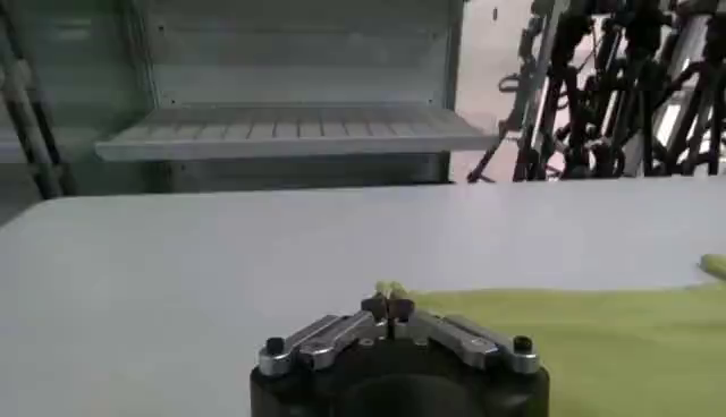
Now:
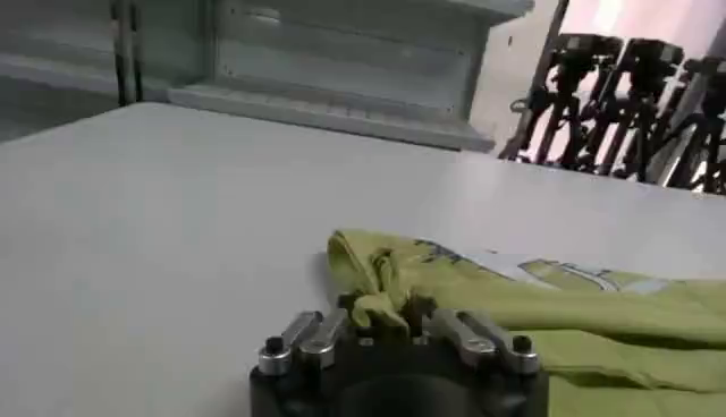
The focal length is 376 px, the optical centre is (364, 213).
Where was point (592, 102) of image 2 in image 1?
[593, 73]
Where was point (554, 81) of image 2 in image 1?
[544, 51]
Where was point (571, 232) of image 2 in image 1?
out of view
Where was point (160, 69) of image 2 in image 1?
[79, 120]
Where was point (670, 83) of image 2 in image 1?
[664, 32]
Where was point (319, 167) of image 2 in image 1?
[323, 282]
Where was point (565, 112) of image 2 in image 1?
[563, 88]
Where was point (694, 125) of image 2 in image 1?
[696, 74]
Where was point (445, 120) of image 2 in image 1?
[429, 115]
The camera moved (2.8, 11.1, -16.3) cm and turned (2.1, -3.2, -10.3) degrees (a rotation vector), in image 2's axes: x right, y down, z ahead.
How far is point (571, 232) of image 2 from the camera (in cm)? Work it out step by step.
Match in image 1: out of view, so can't triangulate
Depth by eye ≈ 38.8 cm
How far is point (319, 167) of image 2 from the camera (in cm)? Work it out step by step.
Match in image 1: (323, 282)
Lens distortion: small
With the camera's turn undone = (323, 282) rotated by (-2.1, 3.2, 10.3) degrees = (331, 289)
Parallax in y = 289 - 167 = 122 px
Pixels from centre = 289 - 213 = 76 px
Depth = (focal length × move down - pixels from centre × move ahead) / parallax = (376 × 11.1 - 76 × (-16.3)) / 122 = (4173.6 - (-1238.8)) / 122 = 5412.4 / 122 = 44.4 cm
